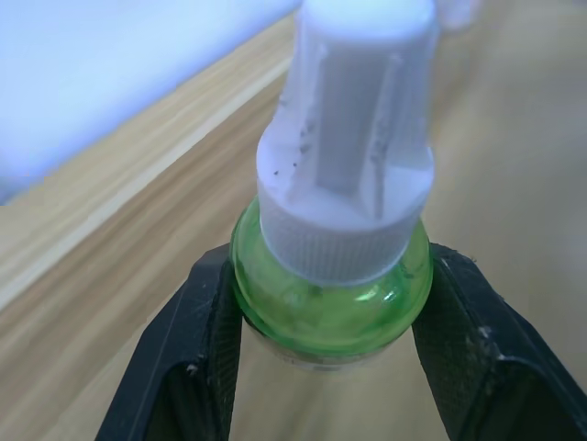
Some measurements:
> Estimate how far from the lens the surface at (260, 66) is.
Approx. 0.317 meters
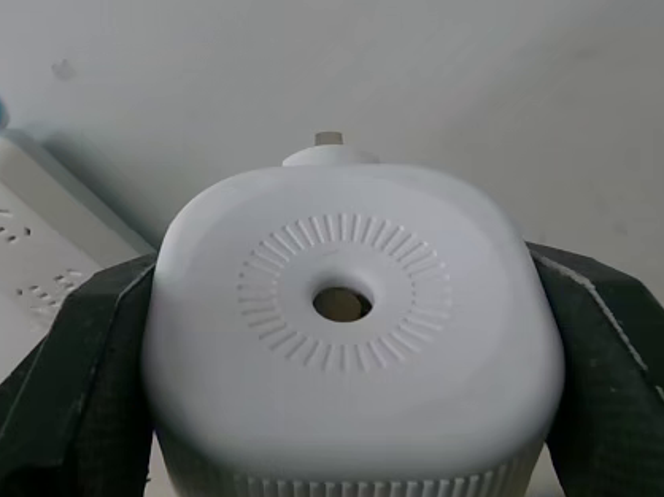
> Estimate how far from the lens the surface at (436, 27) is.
Approx. 0.222 meters
